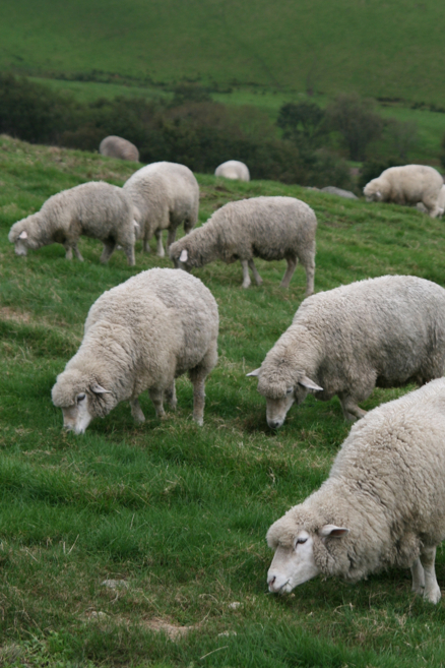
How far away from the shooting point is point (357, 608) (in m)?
5.65

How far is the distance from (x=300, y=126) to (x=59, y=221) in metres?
61.0

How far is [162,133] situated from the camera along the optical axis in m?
49.0

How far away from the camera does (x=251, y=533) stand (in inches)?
255

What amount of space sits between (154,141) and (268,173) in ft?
27.2

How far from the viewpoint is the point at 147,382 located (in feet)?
26.9

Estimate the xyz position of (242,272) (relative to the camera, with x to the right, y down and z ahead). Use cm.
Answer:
(38, -117, 1535)

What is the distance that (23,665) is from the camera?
14.8 ft

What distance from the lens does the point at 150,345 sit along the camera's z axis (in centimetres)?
810

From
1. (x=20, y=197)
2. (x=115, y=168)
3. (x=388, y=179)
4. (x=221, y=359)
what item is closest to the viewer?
(x=221, y=359)

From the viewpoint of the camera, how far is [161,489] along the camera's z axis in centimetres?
687

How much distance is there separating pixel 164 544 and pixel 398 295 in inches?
181

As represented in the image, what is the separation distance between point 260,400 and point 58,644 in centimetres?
504

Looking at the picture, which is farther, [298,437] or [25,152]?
[25,152]

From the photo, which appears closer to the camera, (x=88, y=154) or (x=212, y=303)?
(x=212, y=303)

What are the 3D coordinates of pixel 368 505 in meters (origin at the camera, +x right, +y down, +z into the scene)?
(1.05, 1.23, 5.82)

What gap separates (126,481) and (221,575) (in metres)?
1.47

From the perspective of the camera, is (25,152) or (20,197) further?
(25,152)

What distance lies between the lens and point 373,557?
582cm

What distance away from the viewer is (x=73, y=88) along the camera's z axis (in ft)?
239

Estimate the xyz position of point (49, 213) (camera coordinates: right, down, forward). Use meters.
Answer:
(-2.91, -2.03, 13.47)

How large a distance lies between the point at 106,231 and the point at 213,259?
1935 millimetres

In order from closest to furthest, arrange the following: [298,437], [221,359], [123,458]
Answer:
[123,458], [298,437], [221,359]
